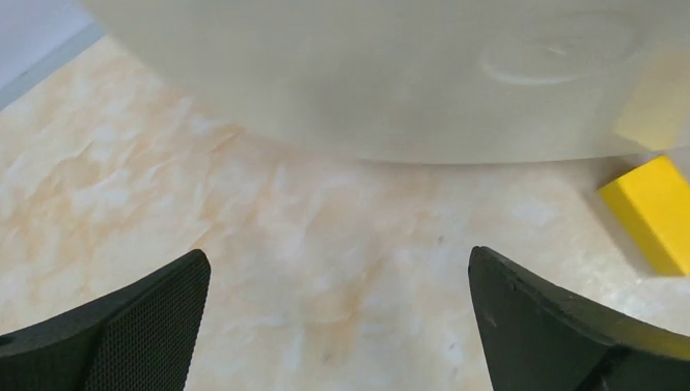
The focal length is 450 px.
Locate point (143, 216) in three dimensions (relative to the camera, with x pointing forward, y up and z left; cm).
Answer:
(27.7, -1.3, 12.6)

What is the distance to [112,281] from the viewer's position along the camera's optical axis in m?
0.272

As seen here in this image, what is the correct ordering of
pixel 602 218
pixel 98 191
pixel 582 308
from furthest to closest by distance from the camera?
1. pixel 98 191
2. pixel 602 218
3. pixel 582 308

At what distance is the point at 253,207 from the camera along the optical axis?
263 millimetres

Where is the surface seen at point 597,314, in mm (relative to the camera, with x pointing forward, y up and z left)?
(90, -24, -51)

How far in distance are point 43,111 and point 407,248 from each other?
26.9 cm

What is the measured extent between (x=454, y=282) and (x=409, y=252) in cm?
2.8

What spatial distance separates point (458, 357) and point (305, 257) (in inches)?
3.76

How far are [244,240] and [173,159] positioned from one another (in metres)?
0.072

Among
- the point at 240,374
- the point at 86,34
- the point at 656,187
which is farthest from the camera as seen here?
the point at 86,34

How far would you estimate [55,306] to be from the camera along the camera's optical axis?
277 millimetres

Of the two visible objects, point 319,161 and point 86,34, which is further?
point 86,34

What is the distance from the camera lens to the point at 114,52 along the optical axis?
1.008 feet

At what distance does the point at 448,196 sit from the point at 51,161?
263mm

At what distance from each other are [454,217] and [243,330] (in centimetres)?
13.3

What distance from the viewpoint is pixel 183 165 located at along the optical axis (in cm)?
27.8

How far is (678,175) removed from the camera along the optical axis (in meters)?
0.199

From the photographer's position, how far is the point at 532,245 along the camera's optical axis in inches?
9.03

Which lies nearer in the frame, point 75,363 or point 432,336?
point 75,363

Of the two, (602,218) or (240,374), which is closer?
(602,218)

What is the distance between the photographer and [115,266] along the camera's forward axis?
27.4 centimetres

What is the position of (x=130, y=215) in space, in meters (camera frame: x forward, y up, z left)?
(0.279, -0.012, 0.135)

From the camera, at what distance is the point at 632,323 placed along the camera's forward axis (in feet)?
0.286
